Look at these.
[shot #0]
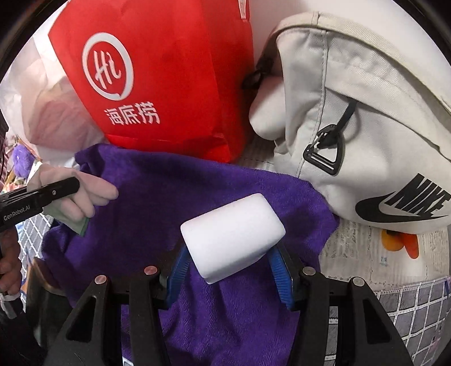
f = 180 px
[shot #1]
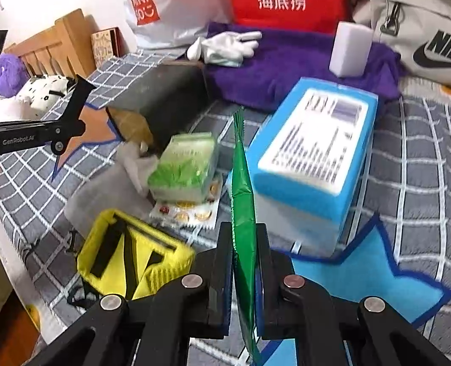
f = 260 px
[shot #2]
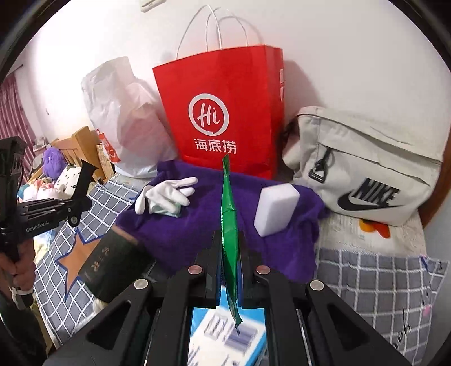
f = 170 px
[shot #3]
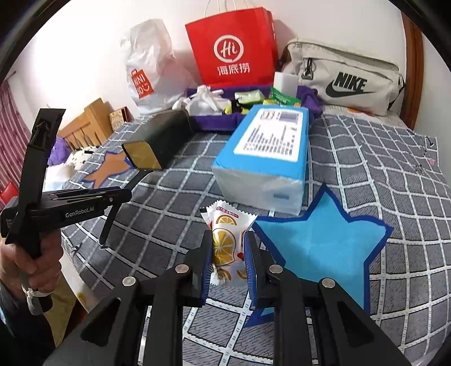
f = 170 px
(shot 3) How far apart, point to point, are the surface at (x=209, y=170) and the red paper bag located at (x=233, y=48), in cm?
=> ~36.8 cm.
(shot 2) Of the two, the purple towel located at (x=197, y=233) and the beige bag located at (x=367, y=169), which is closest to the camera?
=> The beige bag.
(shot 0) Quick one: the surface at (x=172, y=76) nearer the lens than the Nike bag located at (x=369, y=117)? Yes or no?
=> No.
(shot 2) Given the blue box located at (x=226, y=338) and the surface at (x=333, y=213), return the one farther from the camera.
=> The surface at (x=333, y=213).
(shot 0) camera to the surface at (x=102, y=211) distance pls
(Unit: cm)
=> ~20.2 cm.
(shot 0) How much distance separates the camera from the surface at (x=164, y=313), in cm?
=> ~12.2 cm.
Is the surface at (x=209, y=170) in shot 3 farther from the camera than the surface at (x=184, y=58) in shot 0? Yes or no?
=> Yes.
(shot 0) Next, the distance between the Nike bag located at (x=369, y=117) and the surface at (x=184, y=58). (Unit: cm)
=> ~13.8 cm.
